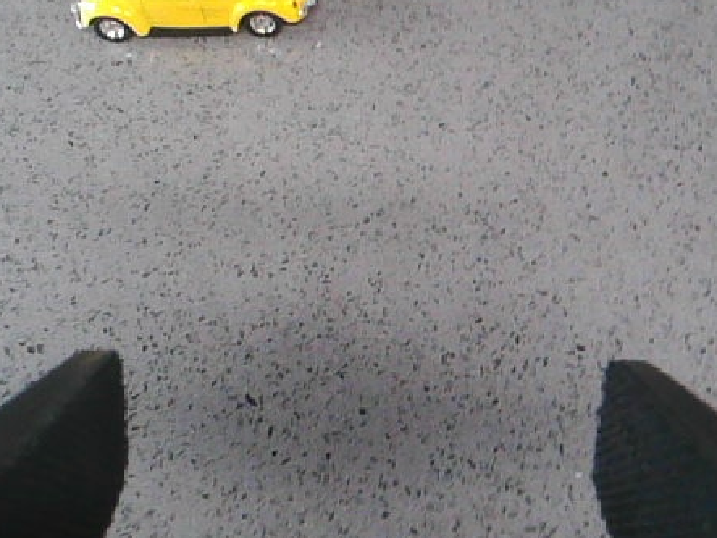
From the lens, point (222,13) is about 0.35 meters away.
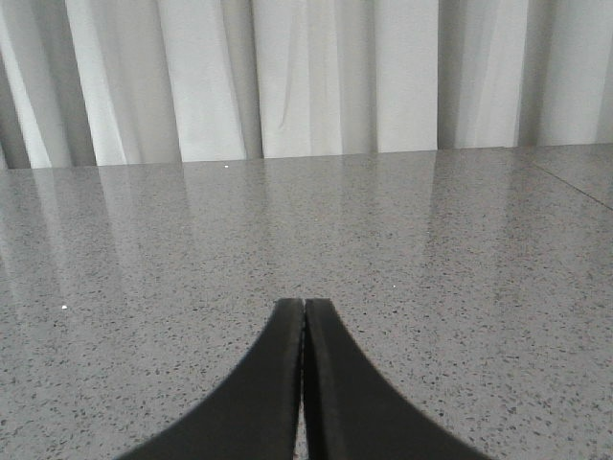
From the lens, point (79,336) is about 0.33 meters away.
